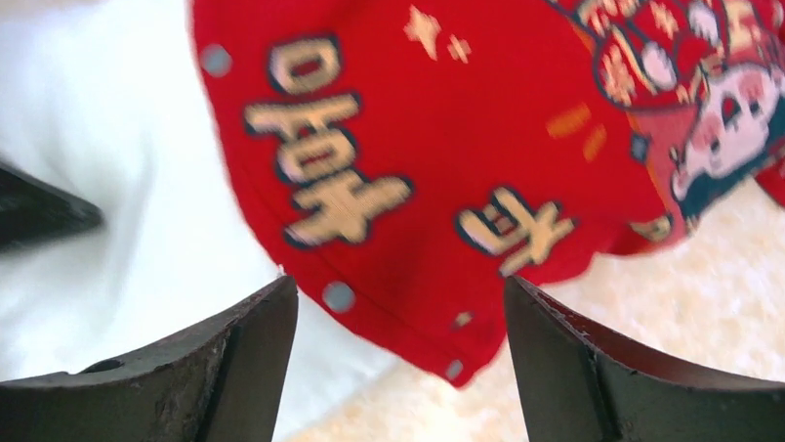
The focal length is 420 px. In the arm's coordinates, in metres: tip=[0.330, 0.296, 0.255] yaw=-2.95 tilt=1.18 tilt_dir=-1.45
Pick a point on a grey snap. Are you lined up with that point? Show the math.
Grey snap: at (215, 58)
Spot straight below the gripper: (376, 309)
Offset right in the image ≈ -0.087 m
Offset up in the image ≈ 0.117 m
Image right, in the arm's axes = (cos(yaw), sin(yaw)) = (cos(-2.95), sin(-2.95)) = (-0.982, -0.190)
Image up, in the arm's axes = (-sin(yaw), cos(yaw)) = (0.190, -0.982)
Move = offset right × image right + offset up × image up = -0.087 × (-0.982, -0.190) + 0.117 × (0.190, -0.982) = (0.108, -0.098) m
Goal = tip + move = (0.330, 0.296) + (0.108, -0.098) = (0.438, 0.198) m
Distance to move = √(0.108² + (-0.098)²) = 0.146 m
Lined up (within 0.02 m)? 0.146 ≥ 0.02, so no
